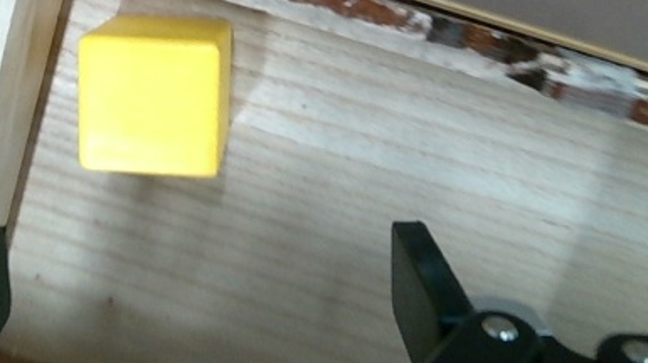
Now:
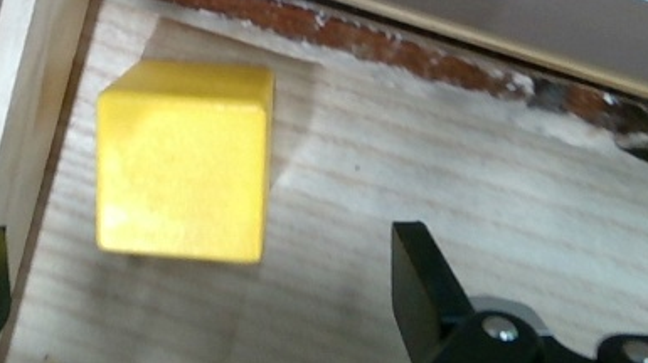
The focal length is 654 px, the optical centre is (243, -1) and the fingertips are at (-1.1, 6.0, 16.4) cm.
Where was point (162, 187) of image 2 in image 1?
[134, 115]
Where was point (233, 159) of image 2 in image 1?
[194, 91]
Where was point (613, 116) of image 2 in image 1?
[501, 49]
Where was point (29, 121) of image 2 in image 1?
[21, 64]
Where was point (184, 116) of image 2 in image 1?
[151, 56]
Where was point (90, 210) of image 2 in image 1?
[73, 146]
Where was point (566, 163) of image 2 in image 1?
[480, 100]
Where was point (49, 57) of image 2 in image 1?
[37, 11]
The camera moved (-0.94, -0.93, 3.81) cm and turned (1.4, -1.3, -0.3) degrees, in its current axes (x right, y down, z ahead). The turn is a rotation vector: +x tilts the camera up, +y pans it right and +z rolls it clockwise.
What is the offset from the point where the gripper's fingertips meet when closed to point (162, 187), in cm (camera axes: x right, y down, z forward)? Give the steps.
In image 1: (134, 115)
Lens distortion: small
Corrected for the turn = (134, 115) rotated by (-1.4, 1.3, 0.3) degrees = (148, 131)
Parallax in y = 131 - 187 = -56 px
Pixels from centre = 131 - (-1) = 132 px
Depth = (focal length * move down - pixels from centre * move ahead) / parallax = (654 * (-0.93) - 132 * 3.81) / (-56) = (-608.22 - 502.92) / (-56) = -1111.14 / (-56) = 19.8 cm
Right of the camera = (x - centre x) * depth / focal length = (162 - 243) * 19.8 / 654 = -2.5 cm
Down from the camera = (y - centre y) * depth / focal length = (187 - (-1)) * 19.8 / 654 = 5.7 cm
Offset = (right, down, depth) - fingertips = (-2.5, 5.7, 19.8) - (-1.1, 6.0, 16.4) = (-1.4, -0.3, 3.4) cm
If I closed now, would that point be between the fingertips? no
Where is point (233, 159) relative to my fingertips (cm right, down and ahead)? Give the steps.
In image 1: (194, 91)
Lens distortion: small
Corrected for the turn = (194, 91) rotated by (-1.4, 1.3, 0.3) degrees = (208, 107)
Parallax in y = 107 - 159 = -52 px
Pixels from centre = 107 - (-1) = 108 px
Depth = (focal length * move down - pixels from centre * move ahead) / parallax = (654 * (-0.93) - 108 * 3.81) / (-52) = (-608.22 - 411.48) / (-52) = -1019.7 / (-52) = 19.6 cm
Right of the camera = (x - centre x) * depth / focal length = (233 - 243) * 19.6 / 654 = -0.3 cm
Down from the camera = (y - centre y) * depth / focal length = (159 - (-1)) * 19.6 / 654 = 4.8 cm
Offset = (right, down, depth) - fingertips = (-0.3, 4.8, 19.6) - (-1.1, 6.0, 16.4) = (0.8, -1.2, 3.2) cm
If I closed now, would that point be between the fingertips? no
